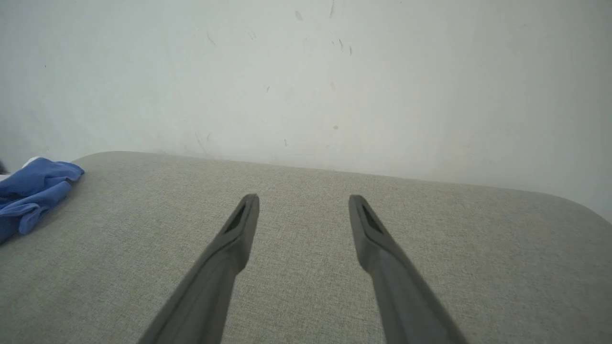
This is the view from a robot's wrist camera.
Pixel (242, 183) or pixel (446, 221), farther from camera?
Pixel (242, 183)
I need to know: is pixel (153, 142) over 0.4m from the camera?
Yes
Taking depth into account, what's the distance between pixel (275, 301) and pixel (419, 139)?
Roughly 0.417m
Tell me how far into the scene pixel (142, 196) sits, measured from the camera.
Roughly 0.371m
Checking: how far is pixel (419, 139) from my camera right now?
Roughly 0.482m
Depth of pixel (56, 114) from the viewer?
Roughly 0.803m
